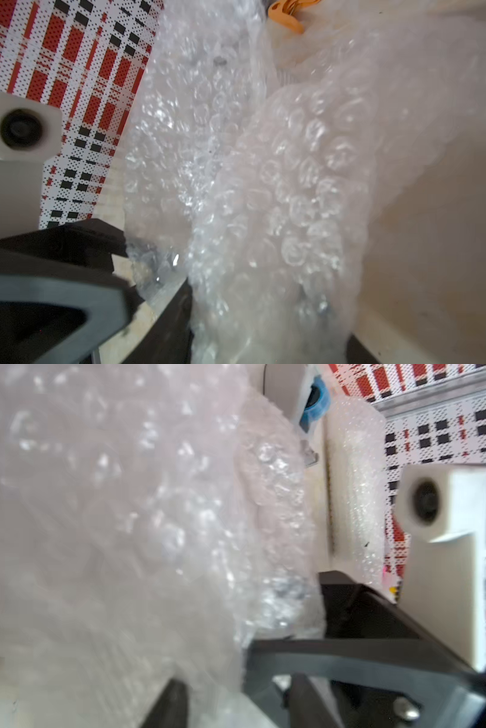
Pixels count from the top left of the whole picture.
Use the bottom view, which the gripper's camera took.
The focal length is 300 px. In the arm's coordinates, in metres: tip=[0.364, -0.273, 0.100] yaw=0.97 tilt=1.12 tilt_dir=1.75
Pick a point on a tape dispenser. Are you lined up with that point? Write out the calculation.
Tape dispenser: at (291, 383)
Spot straight below the gripper: (86, 659)
Gap right in the picture: about 0.172 m
Gap up in the picture: about 0.226 m
Picture right, in the arm's axes = (cos(yaw), sin(yaw)) = (cos(0.97), sin(0.97)) = (0.565, 0.825)
Picture up, in the arm's axes = (-sin(yaw), cos(yaw)) = (-0.825, 0.565)
Move = gap right * picture right + gap up * picture up = 0.172 * (0.565, 0.825) + 0.226 * (-0.825, 0.565) = (-0.089, 0.270) m
New position = tip + move = (0.364, -0.273) + (-0.089, 0.270) = (0.275, -0.003) m
Distance to move = sqrt((-0.089)^2 + 0.270^2) = 0.284 m
Lined up (within 0.02 m)? 0.284 >= 0.02, so no
